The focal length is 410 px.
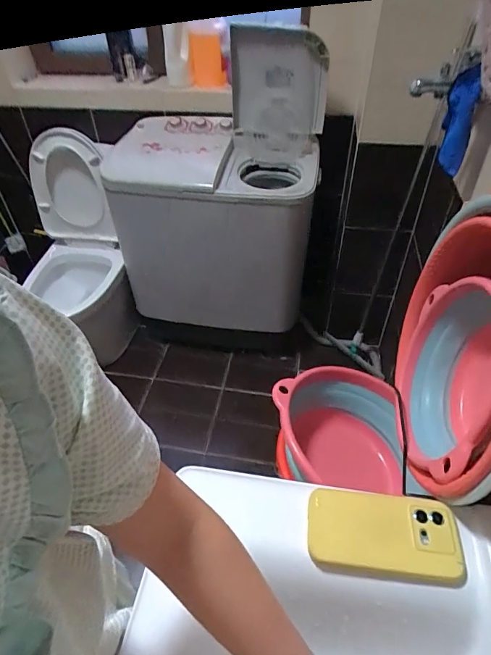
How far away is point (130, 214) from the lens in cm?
157.7

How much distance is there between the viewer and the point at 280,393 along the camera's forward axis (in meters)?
0.869

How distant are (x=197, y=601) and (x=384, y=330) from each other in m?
1.640

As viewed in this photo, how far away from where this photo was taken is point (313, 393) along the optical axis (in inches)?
39.34

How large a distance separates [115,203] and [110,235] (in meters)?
0.153

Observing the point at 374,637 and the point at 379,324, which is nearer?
the point at 374,637

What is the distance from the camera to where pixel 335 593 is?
0.469 metres

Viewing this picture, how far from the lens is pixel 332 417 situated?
101.1 centimetres

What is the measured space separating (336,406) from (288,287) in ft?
2.886

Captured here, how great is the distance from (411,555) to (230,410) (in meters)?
1.316

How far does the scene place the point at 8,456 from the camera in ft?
0.652

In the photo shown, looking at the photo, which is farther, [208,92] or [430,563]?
[208,92]

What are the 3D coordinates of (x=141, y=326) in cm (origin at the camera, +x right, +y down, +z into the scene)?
(-48.8, -0.5, 193.0)

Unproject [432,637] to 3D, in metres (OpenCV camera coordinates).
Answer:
(0.211, 0.350, 0.464)

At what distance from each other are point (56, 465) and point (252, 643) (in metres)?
0.240

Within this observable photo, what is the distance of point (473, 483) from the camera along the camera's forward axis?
46.3 cm

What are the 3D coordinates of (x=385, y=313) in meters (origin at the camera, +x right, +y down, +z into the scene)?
(0.619, -0.062, 1.818)

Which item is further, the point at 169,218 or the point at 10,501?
the point at 169,218

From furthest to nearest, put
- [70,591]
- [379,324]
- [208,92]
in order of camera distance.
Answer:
[379,324] > [208,92] > [70,591]

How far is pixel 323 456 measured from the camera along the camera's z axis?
1.010 meters

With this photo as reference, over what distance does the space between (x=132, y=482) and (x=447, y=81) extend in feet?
3.390

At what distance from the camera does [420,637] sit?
46.8cm

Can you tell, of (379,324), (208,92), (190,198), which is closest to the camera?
(190,198)
